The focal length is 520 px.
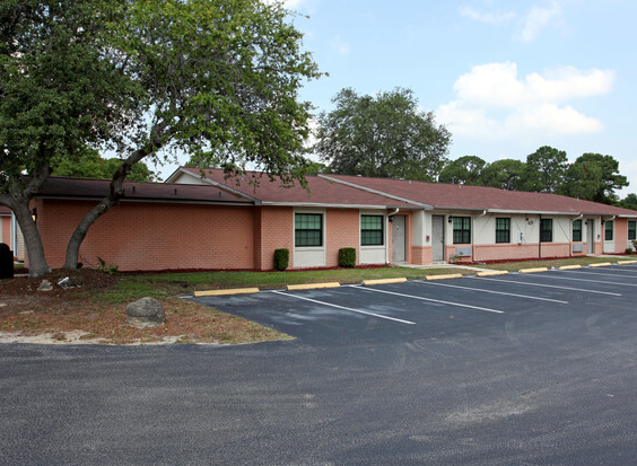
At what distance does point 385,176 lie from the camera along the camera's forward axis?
49.9 m

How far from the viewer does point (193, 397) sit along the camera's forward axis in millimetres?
5768

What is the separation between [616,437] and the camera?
464 cm

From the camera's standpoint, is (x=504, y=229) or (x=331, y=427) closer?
(x=331, y=427)

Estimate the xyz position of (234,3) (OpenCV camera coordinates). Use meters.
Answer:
(-2.17, -5.92, 13.27)

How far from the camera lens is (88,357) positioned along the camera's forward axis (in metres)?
7.39

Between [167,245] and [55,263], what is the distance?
11.9ft

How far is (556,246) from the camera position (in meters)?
29.1

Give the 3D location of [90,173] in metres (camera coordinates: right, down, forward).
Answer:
(-17.93, -4.74, 41.19)

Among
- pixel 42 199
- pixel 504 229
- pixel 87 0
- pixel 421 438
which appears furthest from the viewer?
pixel 504 229

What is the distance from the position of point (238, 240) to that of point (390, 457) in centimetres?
1644

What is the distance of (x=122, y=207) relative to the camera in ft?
59.0

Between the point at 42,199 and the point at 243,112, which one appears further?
the point at 42,199

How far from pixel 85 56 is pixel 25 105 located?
164cm

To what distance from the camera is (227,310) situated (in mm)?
11443

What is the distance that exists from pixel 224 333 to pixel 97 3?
9.07 metres

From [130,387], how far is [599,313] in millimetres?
9824

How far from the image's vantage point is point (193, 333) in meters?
8.98

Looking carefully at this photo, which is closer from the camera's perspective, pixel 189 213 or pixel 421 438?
pixel 421 438

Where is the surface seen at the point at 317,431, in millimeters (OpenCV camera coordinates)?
(-3, 1854, 4847)

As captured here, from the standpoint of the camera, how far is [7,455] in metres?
4.32

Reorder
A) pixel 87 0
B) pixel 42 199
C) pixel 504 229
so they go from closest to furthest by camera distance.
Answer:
pixel 87 0 → pixel 42 199 → pixel 504 229

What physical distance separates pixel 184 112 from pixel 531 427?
1061 centimetres
